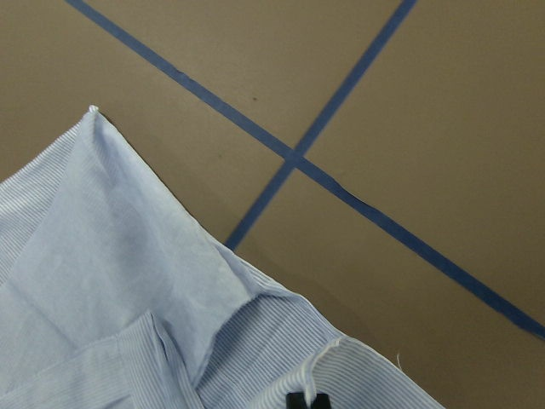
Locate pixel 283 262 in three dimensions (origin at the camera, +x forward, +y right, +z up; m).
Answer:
(0.298, 0.008, -0.045)

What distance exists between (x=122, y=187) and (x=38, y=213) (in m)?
0.08

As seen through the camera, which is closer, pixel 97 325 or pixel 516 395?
pixel 516 395

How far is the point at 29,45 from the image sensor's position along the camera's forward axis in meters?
0.39

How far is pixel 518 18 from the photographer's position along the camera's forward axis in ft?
0.96

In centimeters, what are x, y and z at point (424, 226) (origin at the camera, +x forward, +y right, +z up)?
(28.1, 10.8, -1.6)

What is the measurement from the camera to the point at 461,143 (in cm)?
28.6

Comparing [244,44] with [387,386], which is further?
[244,44]

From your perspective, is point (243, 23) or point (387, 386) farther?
point (243, 23)

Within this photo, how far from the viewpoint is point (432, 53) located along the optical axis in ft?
0.99

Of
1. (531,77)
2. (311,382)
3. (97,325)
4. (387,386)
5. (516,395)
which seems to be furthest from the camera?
(97,325)

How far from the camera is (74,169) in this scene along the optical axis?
345 mm

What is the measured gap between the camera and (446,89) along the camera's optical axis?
29.4 cm

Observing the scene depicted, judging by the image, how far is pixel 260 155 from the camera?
31.6 cm

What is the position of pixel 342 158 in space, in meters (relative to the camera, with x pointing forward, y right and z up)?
(0.302, 0.053, 0.035)

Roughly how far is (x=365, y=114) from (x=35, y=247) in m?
0.30

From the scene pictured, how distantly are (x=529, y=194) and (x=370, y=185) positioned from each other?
0.11 m

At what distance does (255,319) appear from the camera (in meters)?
0.29

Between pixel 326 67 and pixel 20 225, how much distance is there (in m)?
0.30

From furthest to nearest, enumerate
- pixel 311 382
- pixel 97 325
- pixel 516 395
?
pixel 97 325 > pixel 516 395 > pixel 311 382

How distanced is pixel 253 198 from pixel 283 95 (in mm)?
88

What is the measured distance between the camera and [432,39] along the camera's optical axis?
0.994 feet
